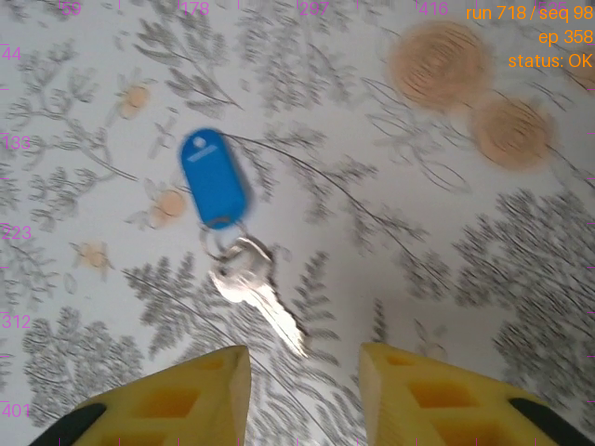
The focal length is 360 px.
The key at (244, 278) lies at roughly 15 cm from the camera.
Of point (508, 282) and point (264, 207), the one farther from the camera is point (264, 207).
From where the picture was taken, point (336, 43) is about 16 cm away.
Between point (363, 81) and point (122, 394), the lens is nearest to point (122, 394).
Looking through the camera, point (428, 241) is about 14 cm away.
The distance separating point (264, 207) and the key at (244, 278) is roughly 3 cm.
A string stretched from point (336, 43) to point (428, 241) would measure 10 cm.
